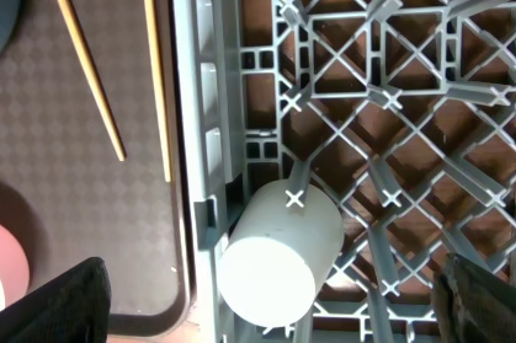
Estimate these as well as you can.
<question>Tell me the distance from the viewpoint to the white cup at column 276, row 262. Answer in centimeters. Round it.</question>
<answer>23 centimeters, roughly.</answer>
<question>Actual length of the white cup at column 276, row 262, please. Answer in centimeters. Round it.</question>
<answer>Best guess, 9 centimeters.</answer>
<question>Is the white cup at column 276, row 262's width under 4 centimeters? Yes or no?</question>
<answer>No.</answer>
